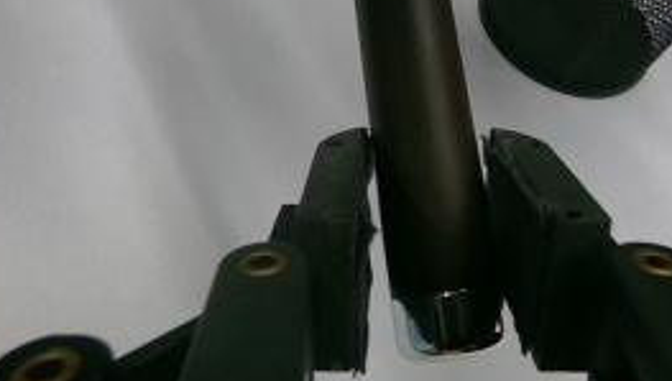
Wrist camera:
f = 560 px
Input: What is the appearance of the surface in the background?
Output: The background is a plain, pale whitish-grey surface with soft shadows.
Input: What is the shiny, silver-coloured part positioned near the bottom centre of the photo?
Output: It is the reflective end piece of a dark, rod-like object.
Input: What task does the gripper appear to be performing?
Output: Grasping a dark cylindrical object
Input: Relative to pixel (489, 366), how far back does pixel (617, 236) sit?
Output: 27 mm
